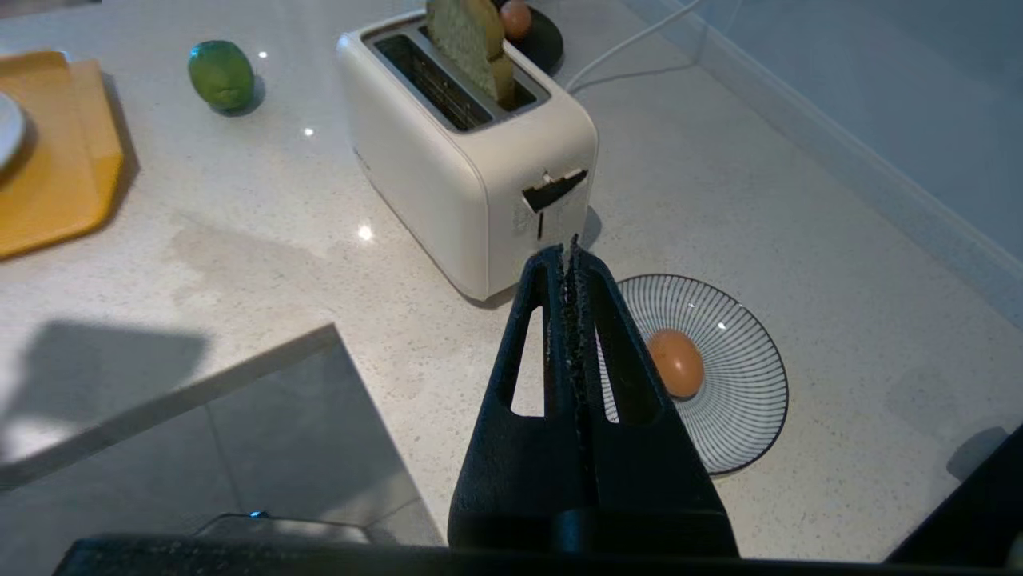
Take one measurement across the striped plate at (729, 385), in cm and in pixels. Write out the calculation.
Real size ≈ 16.8 cm
Edge pixels: (677, 276), (762, 453)
Size in pixels = √((762 - 677)² + (453 - 276)²) = 196 px
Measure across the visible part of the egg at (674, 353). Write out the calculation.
Real size ≈ 5.9 cm
Edge pixels: (662, 329), (695, 395)
Size in pixels = √((695 - 662)² + (395 - 329)²) = 74 px
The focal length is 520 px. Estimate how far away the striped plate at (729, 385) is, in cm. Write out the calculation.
Distance = focal length × real size / size in pixels = 520 × 16.8 / 196 = 44.6 cm
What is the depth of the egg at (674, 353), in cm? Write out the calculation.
Distance = focal length × real size / size in pixels = 520 × 5.9 / 74 = 41.5 cm
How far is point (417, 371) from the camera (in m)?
0.441
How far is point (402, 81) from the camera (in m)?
0.402
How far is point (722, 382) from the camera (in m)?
0.452
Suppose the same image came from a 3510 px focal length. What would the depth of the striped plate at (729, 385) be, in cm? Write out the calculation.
Distance = focal length × real size / size in pixels = 3510 × 16.8 / 196 = 300.9 cm
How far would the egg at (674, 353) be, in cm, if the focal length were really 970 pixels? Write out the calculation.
Distance = focal length × real size / size in pixels = 970 × 5.9 / 74 = 77.3 cm
